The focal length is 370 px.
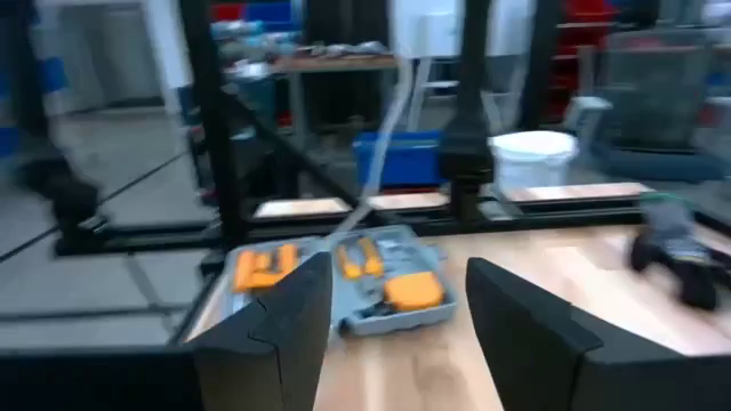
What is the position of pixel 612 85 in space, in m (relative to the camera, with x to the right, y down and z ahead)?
(1.318, -0.657, 1.964)

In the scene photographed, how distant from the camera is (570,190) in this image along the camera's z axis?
0.723 m

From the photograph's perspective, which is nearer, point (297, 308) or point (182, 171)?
point (297, 308)

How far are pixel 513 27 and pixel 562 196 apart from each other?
4.579m

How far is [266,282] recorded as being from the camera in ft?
1.403

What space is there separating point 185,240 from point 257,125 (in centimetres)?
21.3

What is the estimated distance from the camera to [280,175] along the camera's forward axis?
241.0 cm

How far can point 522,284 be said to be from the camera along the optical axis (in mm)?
85

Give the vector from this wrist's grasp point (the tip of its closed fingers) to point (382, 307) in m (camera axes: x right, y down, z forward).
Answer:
(0.005, 0.086, 0.276)

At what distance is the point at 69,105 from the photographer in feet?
15.566

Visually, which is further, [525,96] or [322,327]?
[525,96]

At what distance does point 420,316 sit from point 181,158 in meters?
4.000

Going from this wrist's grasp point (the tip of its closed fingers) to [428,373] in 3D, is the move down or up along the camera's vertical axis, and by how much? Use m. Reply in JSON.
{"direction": "down", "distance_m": 0.130}

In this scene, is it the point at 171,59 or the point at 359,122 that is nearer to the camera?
the point at 359,122

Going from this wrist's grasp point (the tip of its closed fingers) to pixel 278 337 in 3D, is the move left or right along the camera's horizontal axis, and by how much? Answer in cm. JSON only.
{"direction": "left", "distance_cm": 2.5}

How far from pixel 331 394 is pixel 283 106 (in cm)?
222.2

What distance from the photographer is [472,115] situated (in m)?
0.521

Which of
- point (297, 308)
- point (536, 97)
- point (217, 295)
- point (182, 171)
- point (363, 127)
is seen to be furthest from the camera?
point (536, 97)

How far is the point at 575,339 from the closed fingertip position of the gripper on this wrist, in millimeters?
54

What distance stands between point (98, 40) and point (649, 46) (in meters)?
5.885

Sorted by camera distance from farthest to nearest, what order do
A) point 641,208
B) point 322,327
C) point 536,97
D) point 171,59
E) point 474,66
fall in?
1. point 171,59
2. point 536,97
3. point 641,208
4. point 474,66
5. point 322,327

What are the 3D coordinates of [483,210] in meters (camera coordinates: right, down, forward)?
(0.183, 0.005, 0.580)

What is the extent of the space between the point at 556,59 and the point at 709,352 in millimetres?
4166

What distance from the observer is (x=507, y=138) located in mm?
1762

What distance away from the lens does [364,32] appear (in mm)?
3537

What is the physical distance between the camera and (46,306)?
164.5 cm

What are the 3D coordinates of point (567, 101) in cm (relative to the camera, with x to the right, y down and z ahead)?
(213.9, -113.8, 392.4)
